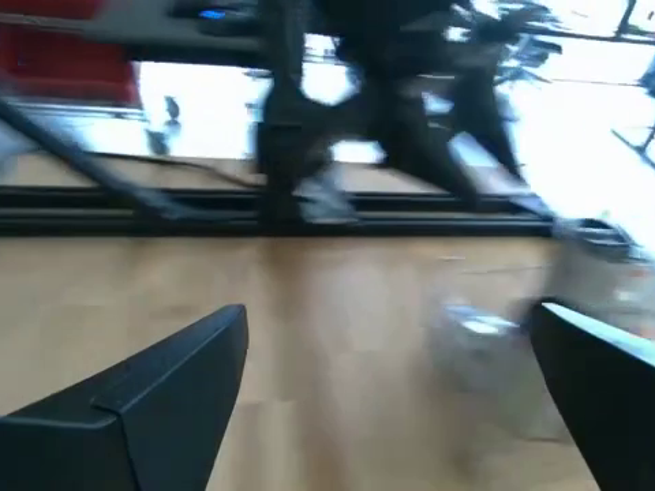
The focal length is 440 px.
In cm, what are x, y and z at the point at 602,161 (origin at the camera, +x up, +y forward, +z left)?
(52.2, 264.0, -171.2)

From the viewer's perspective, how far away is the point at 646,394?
6.8 centimetres

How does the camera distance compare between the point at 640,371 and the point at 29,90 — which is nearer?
the point at 640,371

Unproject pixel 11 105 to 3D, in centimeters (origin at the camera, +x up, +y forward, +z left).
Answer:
(13.3, 43.4, 29.9)

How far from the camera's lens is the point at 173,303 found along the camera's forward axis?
456 mm

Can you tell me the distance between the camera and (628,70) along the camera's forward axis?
3.264m

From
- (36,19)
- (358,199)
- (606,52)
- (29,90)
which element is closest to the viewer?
(358,199)

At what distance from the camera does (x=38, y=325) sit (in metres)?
0.422

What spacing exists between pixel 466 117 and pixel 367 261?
0.942ft

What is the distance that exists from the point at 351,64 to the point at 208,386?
8.53 inches

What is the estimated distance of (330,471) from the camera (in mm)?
342

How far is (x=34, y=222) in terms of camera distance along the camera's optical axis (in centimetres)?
50.4

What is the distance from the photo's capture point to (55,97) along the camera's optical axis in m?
2.049

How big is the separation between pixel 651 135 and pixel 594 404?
138.67 inches

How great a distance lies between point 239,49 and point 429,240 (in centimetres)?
60.9

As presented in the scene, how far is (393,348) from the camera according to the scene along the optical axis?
435 millimetres

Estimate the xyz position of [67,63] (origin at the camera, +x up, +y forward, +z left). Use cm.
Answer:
(79.4, 198.1, 112.9)

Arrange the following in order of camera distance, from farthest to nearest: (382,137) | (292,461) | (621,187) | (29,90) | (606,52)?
(606,52), (621,187), (29,90), (292,461), (382,137)

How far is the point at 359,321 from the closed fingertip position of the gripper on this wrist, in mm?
356

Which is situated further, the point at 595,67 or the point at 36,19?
the point at 595,67

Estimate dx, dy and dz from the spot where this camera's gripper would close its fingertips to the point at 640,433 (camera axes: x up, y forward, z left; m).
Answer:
(-0.012, -0.039, -0.034)

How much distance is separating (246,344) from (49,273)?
1.481 feet

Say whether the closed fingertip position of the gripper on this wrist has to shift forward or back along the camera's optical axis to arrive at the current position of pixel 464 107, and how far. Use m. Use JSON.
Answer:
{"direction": "forward", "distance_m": 0.152}

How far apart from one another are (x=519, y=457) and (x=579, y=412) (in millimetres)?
329

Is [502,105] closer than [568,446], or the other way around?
[502,105]

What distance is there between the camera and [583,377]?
0.274ft

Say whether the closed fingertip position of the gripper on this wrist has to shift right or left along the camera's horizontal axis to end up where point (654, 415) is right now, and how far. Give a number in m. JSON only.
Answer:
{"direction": "right", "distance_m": 0.034}
